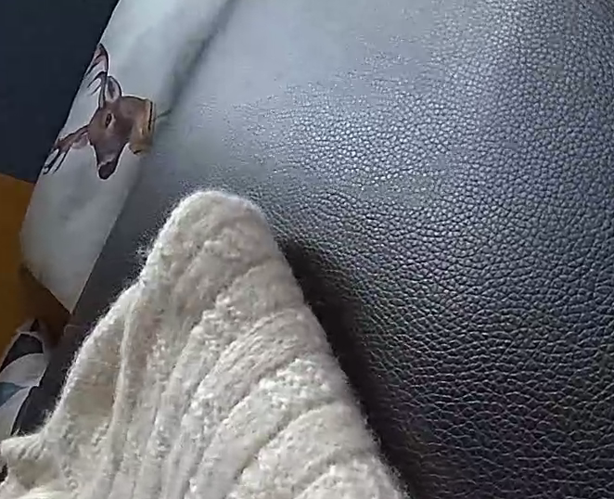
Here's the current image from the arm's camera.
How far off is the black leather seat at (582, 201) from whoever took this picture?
roughly 11.6 cm
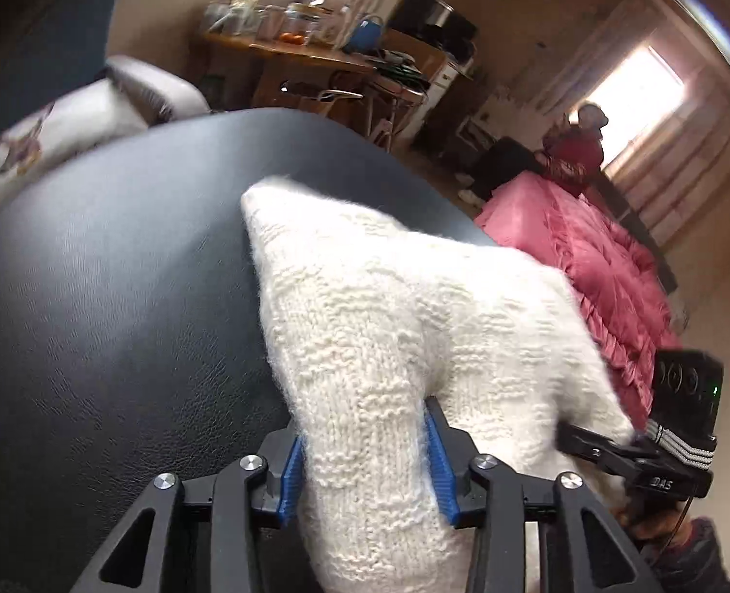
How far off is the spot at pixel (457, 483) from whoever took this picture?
roughly 6.8 cm
